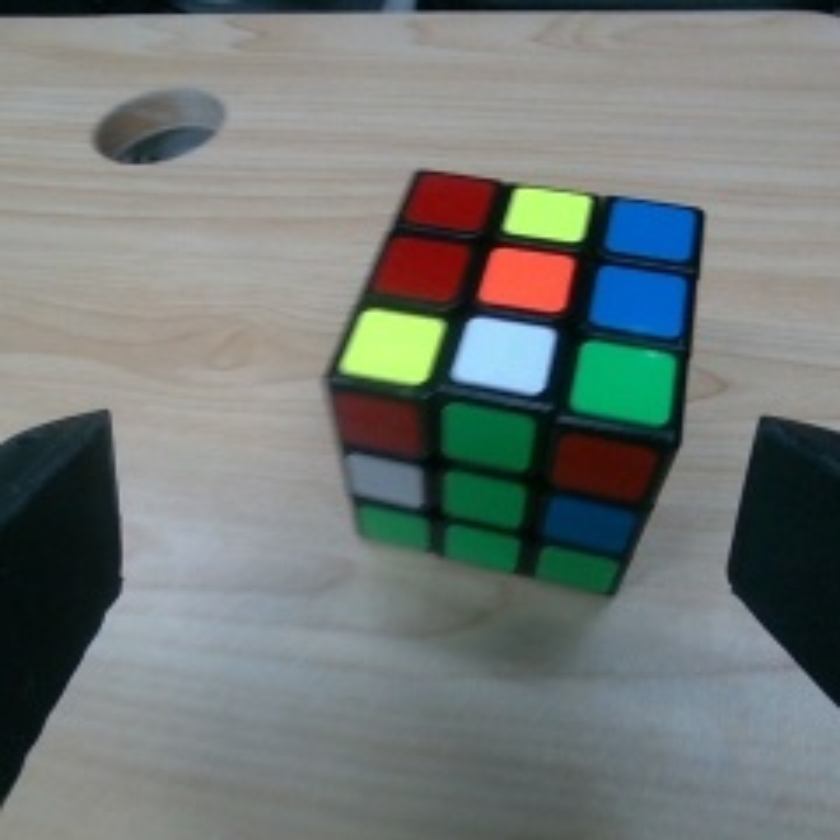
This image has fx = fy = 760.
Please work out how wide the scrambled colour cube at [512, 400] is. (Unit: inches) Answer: Approximately 2.1 in.
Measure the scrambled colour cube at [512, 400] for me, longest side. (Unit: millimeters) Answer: Roughly 75 mm at its longest.
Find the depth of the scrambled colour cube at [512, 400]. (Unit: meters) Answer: Depth: 0.115 m.
